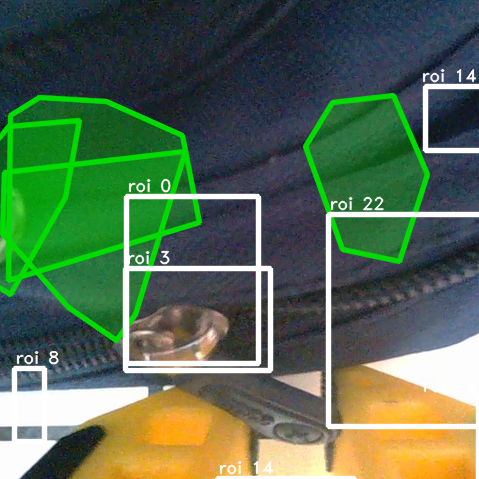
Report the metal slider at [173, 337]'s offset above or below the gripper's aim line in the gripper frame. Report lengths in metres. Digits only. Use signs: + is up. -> 0.028
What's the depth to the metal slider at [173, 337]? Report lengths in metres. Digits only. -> 0.065
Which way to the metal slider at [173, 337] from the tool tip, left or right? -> left
